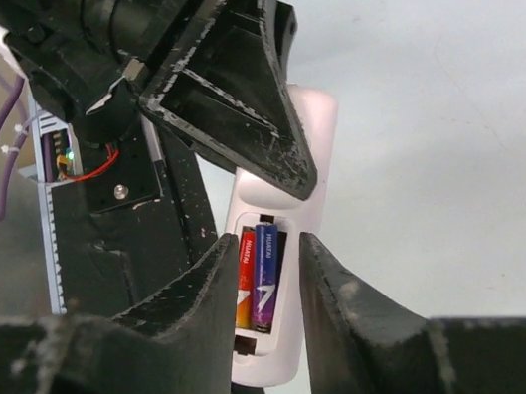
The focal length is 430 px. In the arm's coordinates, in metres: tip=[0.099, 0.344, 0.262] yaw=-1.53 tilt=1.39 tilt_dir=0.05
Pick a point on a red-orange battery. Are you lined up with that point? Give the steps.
Red-orange battery: pixel (247, 314)
Where the gripper would land, going straight down: (273, 283)
Gap right in the image ≈ -0.013 m
Gap up in the image ≈ -0.012 m
Image right, in the arm's axes = (cos(yaw), sin(yaw)) = (cos(-1.53), sin(-1.53)) = (0.041, -0.999)
Image up, in the arm's axes = (-sin(yaw), cos(yaw)) = (0.999, 0.041)
Move = gap right × image right + gap up × image up = -0.013 × (0.041, -0.999) + (-0.012) × (0.999, 0.041) = (-0.013, 0.012) m
New position = tip + move = (0.099, 0.344) + (-0.013, 0.012) = (0.086, 0.356) m
Length of the move = √((-0.013)² + 0.012²) = 0.018 m
Lined up (within 0.02 m)? 0.018 < 0.02, so yes
